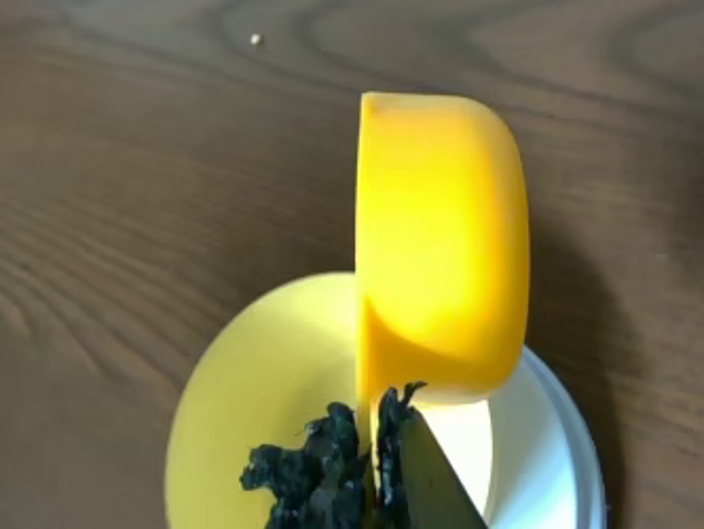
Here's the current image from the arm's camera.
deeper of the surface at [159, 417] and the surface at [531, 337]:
surface at [159, 417]
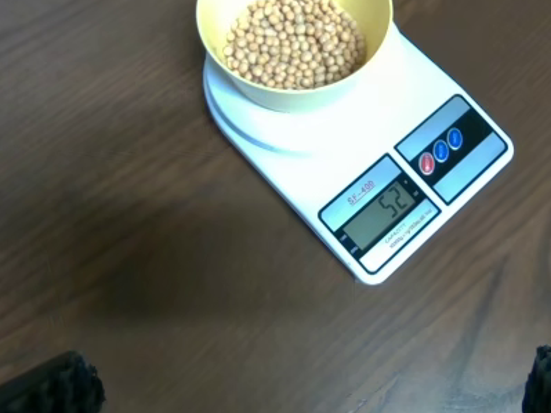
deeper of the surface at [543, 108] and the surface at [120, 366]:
surface at [543, 108]
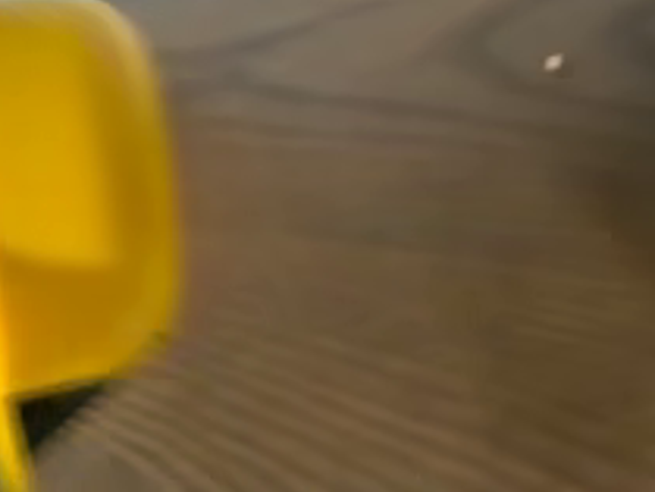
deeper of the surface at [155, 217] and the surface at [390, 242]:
surface at [390, 242]
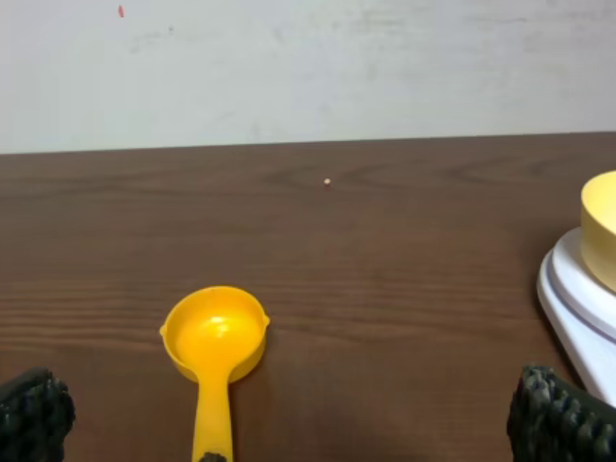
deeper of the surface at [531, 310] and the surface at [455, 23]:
surface at [455, 23]
